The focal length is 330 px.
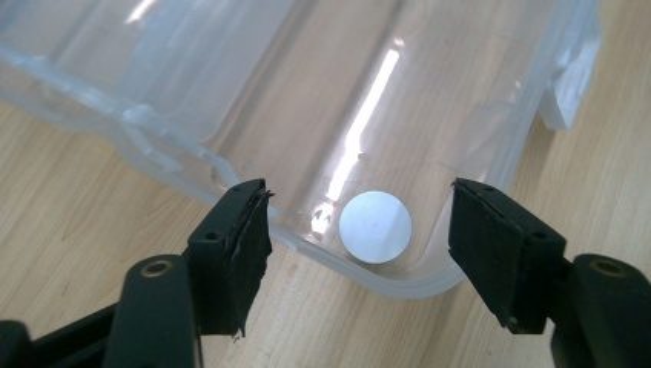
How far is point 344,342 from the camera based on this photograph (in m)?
0.221

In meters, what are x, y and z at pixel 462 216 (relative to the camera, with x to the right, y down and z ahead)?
(0.039, 0.009, 0.095)

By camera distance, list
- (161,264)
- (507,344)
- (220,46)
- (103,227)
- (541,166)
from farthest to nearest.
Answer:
1. (220,46)
2. (103,227)
3. (541,166)
4. (507,344)
5. (161,264)

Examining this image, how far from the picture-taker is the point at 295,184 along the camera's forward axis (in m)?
0.252

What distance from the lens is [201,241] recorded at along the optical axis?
0.070m

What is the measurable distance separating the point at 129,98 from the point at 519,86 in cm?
32.1

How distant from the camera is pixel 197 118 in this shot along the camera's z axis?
0.901ft

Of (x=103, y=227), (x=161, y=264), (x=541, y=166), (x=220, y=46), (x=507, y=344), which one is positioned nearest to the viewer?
(x=161, y=264)

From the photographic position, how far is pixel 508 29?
26.5 centimetres

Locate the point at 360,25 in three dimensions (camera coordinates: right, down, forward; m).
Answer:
(0.029, -0.134, 0.279)

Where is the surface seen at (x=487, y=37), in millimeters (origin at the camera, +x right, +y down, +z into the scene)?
(129, -117, 264)

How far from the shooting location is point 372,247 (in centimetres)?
21.2

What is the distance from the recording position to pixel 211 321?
0.074 m

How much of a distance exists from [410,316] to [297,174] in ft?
0.420

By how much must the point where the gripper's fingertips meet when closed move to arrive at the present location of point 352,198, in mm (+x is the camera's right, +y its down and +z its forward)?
(10, 3, 131)

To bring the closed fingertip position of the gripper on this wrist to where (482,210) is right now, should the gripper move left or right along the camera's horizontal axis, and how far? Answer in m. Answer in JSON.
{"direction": "right", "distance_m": 0.031}

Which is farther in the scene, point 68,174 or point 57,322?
point 68,174

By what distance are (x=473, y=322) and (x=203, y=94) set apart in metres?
0.268

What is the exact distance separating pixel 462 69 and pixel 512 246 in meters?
0.224

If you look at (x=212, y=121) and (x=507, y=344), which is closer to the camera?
(x=507, y=344)

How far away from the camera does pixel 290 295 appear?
23.3 centimetres

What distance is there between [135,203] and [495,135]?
0.923ft

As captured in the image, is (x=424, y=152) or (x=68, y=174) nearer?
(x=424, y=152)

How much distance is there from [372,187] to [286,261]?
8.2 cm

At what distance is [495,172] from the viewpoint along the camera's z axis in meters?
0.238

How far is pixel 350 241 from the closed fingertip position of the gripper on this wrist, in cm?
10.5

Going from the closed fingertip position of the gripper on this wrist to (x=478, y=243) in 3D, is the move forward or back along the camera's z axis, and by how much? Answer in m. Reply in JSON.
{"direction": "back", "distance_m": 0.025}
